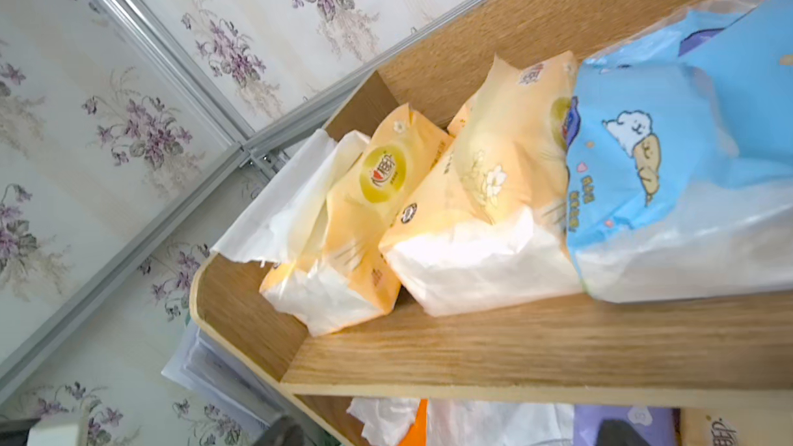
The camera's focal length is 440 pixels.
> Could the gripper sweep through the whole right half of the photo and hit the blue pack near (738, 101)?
yes
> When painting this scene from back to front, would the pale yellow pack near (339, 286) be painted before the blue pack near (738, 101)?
yes
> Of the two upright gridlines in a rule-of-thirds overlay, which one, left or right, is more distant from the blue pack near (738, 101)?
left
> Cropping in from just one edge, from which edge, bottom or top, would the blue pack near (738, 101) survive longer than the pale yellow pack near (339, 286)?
bottom
